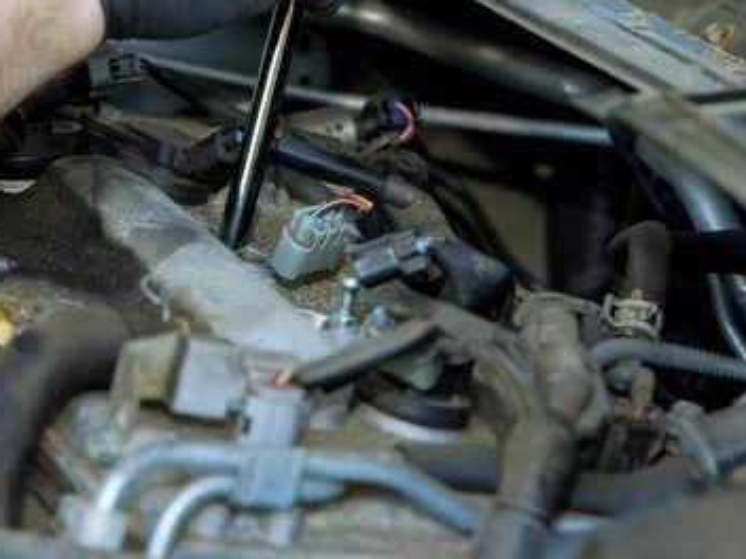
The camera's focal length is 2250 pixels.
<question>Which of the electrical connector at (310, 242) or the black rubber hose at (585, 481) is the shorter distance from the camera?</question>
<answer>The black rubber hose.</answer>
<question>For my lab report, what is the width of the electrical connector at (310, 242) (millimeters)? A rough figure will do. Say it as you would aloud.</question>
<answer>Twenty-five millimetres.</answer>
